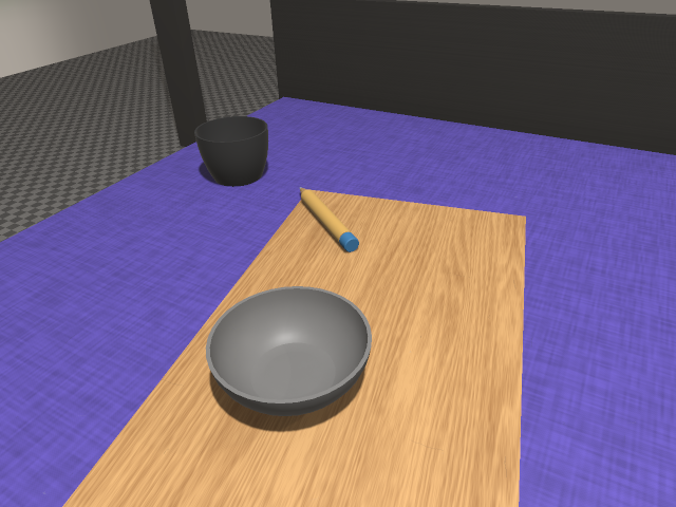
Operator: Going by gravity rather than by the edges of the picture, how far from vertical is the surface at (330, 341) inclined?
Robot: 51°.
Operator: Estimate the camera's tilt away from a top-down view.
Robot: 56°.
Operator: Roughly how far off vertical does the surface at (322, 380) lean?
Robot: 88°.
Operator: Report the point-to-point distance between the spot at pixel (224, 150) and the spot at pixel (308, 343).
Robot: 31.4 centimetres.
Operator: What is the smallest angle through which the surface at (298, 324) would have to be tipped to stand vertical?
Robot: 44°.
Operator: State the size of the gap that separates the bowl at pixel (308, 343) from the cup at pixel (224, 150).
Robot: 27.3 centimetres.
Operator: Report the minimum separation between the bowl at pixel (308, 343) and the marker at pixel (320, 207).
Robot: 11.6 centimetres.
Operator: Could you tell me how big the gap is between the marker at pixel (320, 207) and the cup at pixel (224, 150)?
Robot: 6.6 centimetres.
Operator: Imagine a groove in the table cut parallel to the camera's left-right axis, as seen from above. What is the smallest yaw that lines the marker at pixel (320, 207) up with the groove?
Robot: 65°.
